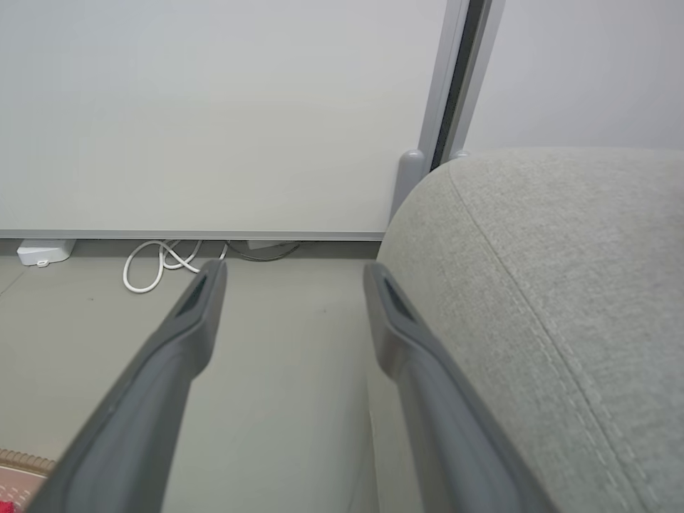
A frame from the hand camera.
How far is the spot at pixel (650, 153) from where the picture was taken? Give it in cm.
It's 29.3 centimetres away.

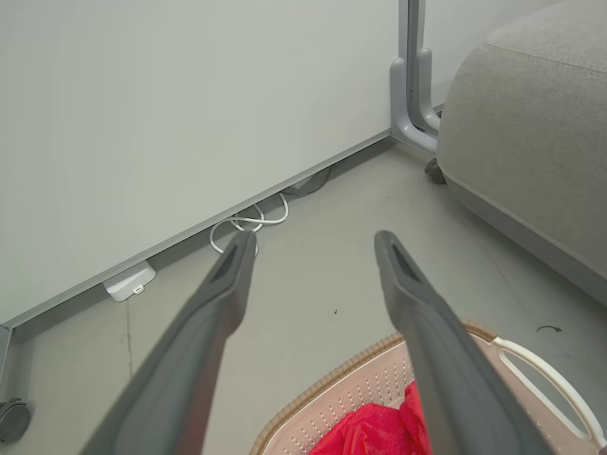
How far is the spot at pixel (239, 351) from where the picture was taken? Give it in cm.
It's 52.9 centimetres away.

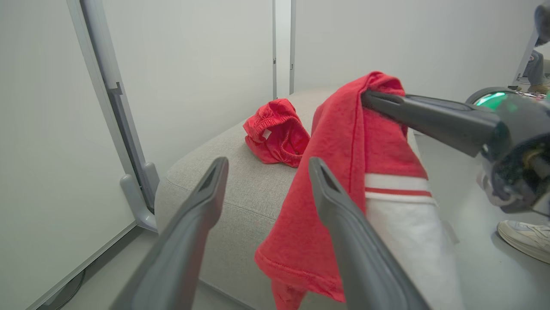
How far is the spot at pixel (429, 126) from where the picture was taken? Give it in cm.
It's 14.0 centimetres away.

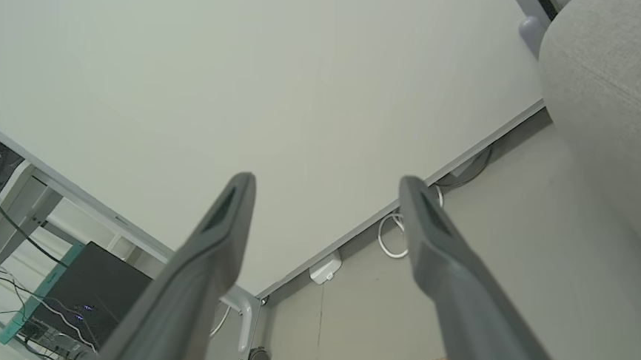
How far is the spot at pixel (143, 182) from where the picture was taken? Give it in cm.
It's 85.3 centimetres away.

